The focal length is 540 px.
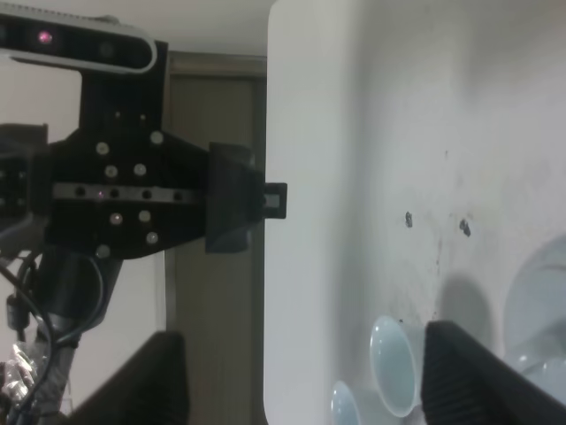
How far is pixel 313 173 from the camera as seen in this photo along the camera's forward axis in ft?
1.917

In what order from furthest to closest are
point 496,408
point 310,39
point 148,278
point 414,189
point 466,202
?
point 148,278
point 310,39
point 414,189
point 466,202
point 496,408

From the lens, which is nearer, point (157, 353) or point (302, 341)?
point (157, 353)

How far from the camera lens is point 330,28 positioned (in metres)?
0.525

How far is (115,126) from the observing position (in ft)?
0.755

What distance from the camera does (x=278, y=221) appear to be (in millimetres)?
729

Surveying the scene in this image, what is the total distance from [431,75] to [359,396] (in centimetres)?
22.8

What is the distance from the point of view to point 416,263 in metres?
0.381

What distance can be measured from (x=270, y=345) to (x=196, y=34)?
0.600m

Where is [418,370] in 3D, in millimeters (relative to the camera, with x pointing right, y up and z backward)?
(74, -86, -299)

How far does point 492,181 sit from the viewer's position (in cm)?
30.0

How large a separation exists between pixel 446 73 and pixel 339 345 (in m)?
0.292

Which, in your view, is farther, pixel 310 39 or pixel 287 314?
pixel 287 314

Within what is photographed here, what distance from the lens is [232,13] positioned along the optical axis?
92.8cm

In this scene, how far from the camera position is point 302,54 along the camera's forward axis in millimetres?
607

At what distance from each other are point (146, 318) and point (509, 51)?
1.123m

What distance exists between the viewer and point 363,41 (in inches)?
17.87

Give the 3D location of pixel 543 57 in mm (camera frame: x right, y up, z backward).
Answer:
(123, 75, -260)

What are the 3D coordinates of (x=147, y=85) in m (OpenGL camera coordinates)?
(-0.058, 0.055, -0.229)

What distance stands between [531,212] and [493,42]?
0.317 ft

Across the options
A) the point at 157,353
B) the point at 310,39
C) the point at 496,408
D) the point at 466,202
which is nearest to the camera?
the point at 496,408

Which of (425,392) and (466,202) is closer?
(425,392)

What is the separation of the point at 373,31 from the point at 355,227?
16.6 centimetres
